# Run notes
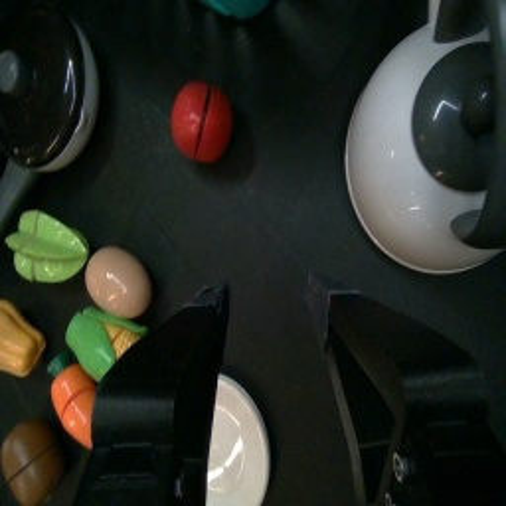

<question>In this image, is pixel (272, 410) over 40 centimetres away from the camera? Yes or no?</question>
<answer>no</answer>
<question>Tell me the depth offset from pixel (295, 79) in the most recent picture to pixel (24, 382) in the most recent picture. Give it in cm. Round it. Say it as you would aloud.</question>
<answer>seven centimetres</answer>
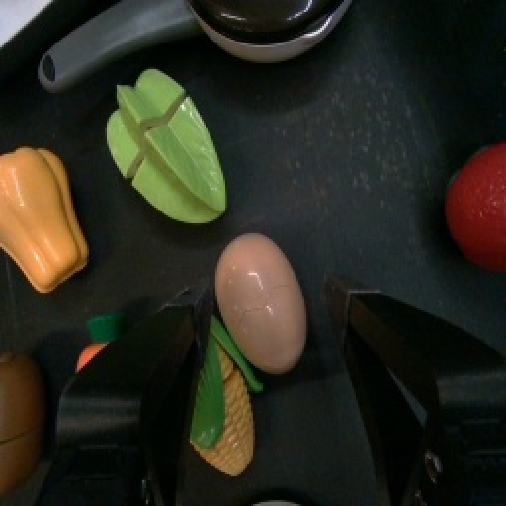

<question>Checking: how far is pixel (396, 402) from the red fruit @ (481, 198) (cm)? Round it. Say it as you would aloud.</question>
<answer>nine centimetres</answer>
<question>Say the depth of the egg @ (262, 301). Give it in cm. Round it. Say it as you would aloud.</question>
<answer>fifteen centimetres</answer>
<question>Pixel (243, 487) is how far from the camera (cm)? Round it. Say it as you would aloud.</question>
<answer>eighteen centimetres</answer>
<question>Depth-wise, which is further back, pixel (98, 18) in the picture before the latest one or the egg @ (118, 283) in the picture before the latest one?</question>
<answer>pixel (98, 18) in the picture before the latest one</answer>
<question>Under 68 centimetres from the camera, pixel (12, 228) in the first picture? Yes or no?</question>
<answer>yes</answer>
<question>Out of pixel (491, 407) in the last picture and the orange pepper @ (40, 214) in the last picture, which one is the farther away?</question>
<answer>the orange pepper @ (40, 214) in the last picture</answer>
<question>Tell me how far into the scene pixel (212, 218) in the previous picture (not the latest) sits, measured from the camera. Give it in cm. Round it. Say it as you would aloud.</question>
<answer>twenty-six centimetres</answer>
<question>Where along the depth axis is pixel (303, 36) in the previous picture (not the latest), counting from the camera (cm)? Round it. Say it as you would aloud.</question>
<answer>twenty-five centimetres</answer>
